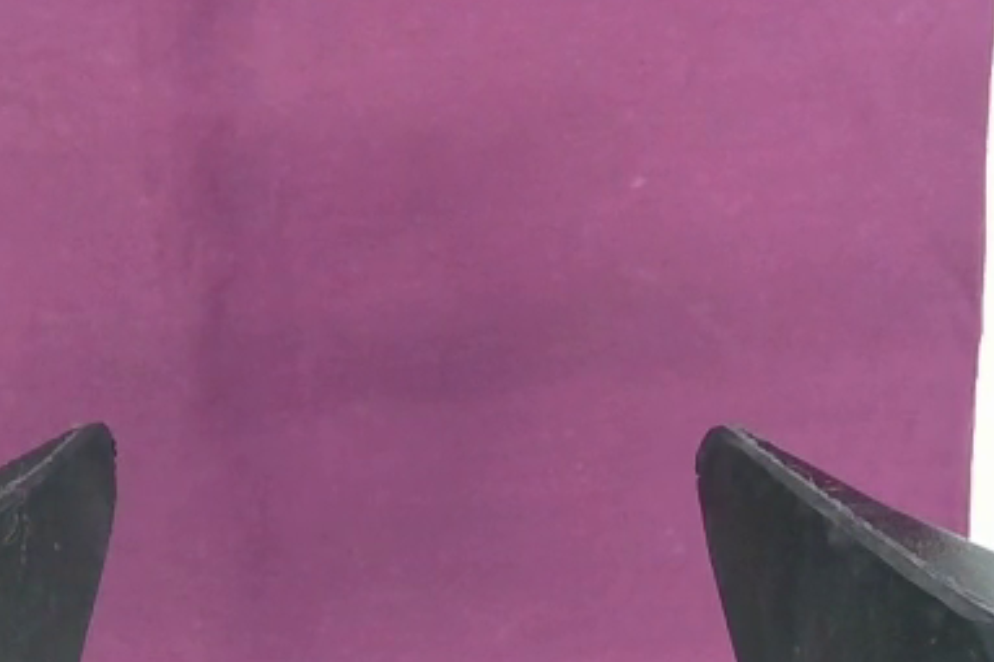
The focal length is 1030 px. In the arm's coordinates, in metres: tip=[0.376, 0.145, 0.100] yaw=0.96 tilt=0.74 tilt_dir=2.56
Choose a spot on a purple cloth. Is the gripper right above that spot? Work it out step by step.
Purple cloth: at (421, 105)
Where the gripper would land: (417, 358)
Offset right in the image ≈ 0.001 m
Offset up in the image ≈ 0.057 m
Image right, in the arm's axes = (cos(yaw), sin(yaw)) = (cos(0.96), sin(0.96)) = (0.574, 0.819)
Image up, in the arm's axes = (-sin(yaw), cos(yaw)) = (-0.819, 0.574)
Move = offset right * image right + offset up * image up = 0.001 * (0.574, 0.819) + 0.057 * (-0.819, 0.574) = (-0.046, 0.034) m
Goal = tip + move = (0.376, 0.145) + (-0.046, 0.034) = (0.330, 0.179) m
Length of the move = sqrt((-0.046)^2 + 0.034^2) = 0.057 m
Lined up (within 0.02 m)? 0.057 >= 0.02, so no
